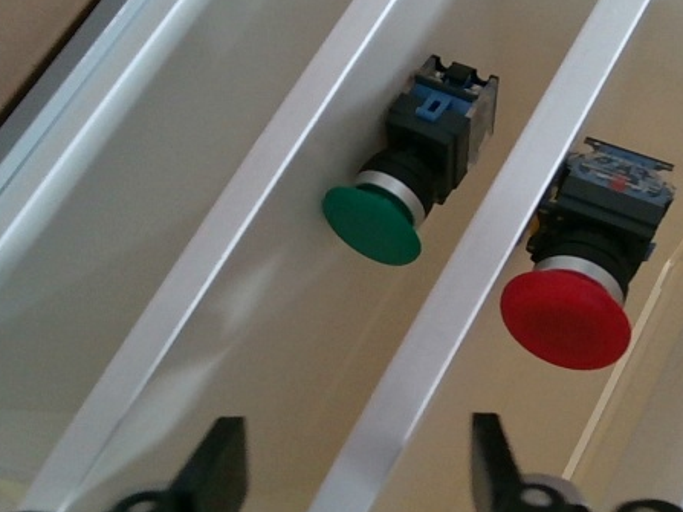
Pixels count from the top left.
the red-capped button sideways distance from gripper (centimeters; positive means left) ... -6
distance from fingertips to the white drawer lip (centimeters) ... 4
the red-capped button offset above or below gripper aim (wrist camera) (centimeters; use signs: + is up) ... 3
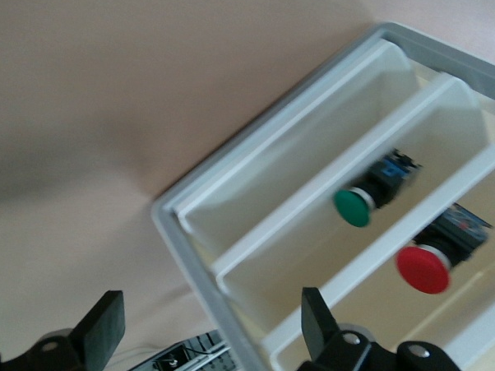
the button sideways distance from gripper (centimeters; positive means left) ... -15
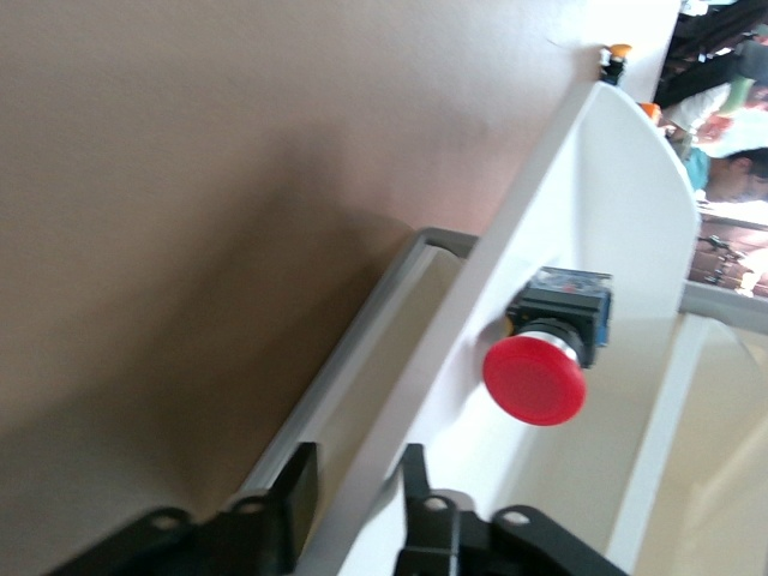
the button at x=537, y=378 sideways distance from gripper (centimeters; count left as positive) ... -7
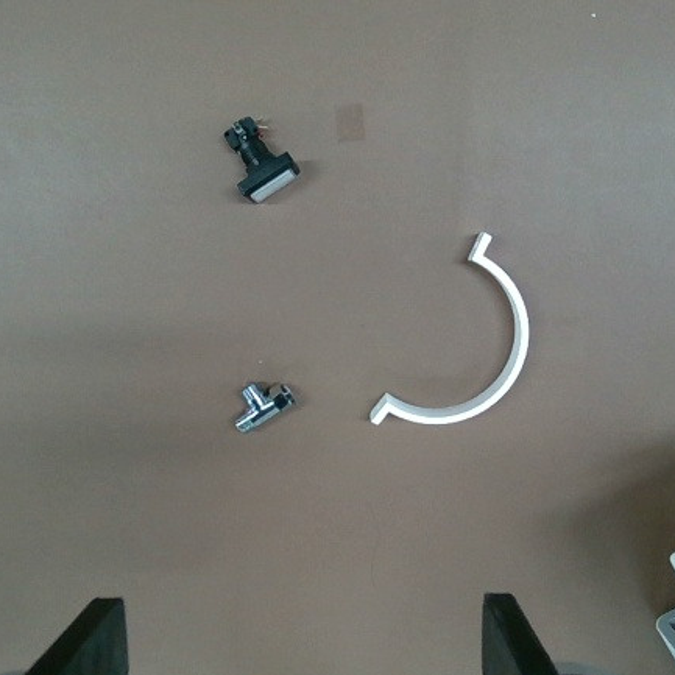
the small silvery metal fitting at x=261, y=406 sideways distance from gripper (centimeters; use signs: + is left) ... 7
